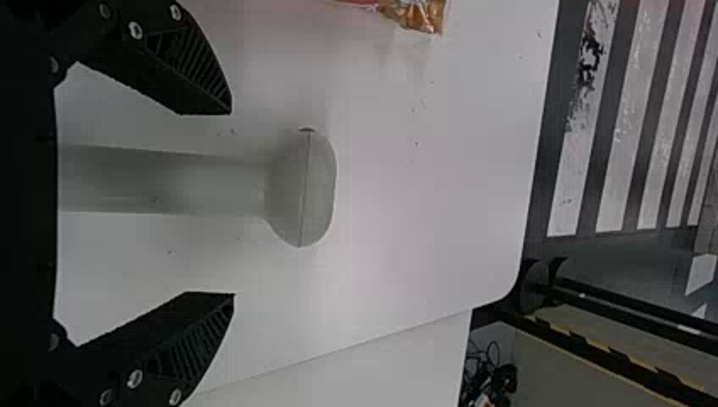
Prompt: Answer this for the image: the surface at column 579, row 85 closer to the camera than the surface at column 388, row 217? (Y/N)
Response: N

Prompt: Answer this for the image: the surface at column 464, row 22 closer to the camera than the surface at column 283, row 92? (Y/N)
Response: N

Prompt: Answer this for the image: the surface at column 331, row 63 closer to the camera than the surface at column 532, row 253? (Y/N)
Response: Y

Prompt: How much distance separates the camera from the surface at column 139, row 272? No need to be exact. Reply in plain English.
Response: The camera is 211 millimetres from the surface at column 139, row 272.

Prompt: How far off is the surface at column 579, row 85 from the surface at column 464, row 22? No need to be exact. Reply in plain English.
Response: 2166 millimetres or so.

Prompt: Could you tell me how far apart the surface at column 139, row 272 and the surface at column 388, row 217 really are? No need to be exact. Reply in plain English.
Response: approx 192 millimetres

